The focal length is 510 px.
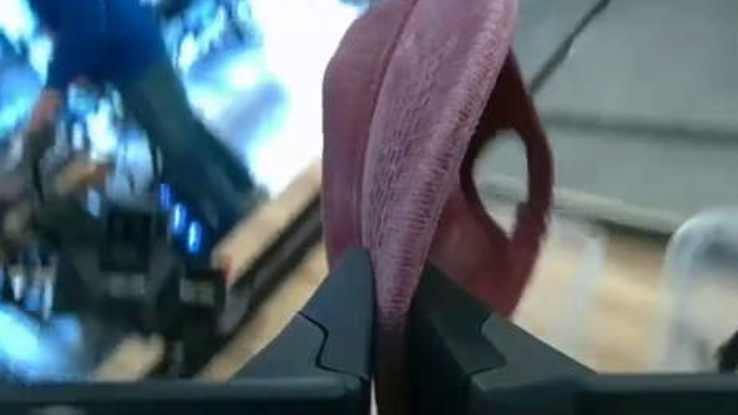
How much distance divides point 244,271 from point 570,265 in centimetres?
46.1

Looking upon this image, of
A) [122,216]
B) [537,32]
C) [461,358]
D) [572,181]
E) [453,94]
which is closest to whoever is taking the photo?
[461,358]

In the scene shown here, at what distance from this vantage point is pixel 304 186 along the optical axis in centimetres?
88.4

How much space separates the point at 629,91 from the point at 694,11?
2.018 ft

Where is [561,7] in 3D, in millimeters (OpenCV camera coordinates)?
(1126, -1176, 3022)

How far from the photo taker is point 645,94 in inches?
87.04

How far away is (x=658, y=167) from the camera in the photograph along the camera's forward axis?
191.4 cm

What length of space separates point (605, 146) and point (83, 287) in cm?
207.3

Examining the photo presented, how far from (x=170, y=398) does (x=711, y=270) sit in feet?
1.93

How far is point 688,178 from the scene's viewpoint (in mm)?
1827

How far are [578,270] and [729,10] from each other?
2479mm

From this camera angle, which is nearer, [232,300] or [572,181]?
[232,300]

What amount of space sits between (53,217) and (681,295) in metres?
0.61

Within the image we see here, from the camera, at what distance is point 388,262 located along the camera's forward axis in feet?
0.30

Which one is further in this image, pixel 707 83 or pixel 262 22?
pixel 262 22

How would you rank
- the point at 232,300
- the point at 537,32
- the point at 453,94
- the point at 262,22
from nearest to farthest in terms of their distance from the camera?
the point at 453,94 → the point at 232,300 → the point at 537,32 → the point at 262,22

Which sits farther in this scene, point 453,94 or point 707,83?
point 707,83

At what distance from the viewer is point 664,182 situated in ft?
6.07

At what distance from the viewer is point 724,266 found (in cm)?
50.7

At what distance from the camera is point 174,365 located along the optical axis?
2.228 feet

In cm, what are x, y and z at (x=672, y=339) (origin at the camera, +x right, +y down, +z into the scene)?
(27.3, 11.9, 47.8)

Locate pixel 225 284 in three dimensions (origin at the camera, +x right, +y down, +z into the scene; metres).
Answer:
(-0.145, 0.077, 0.512)

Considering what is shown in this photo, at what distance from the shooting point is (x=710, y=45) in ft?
7.41
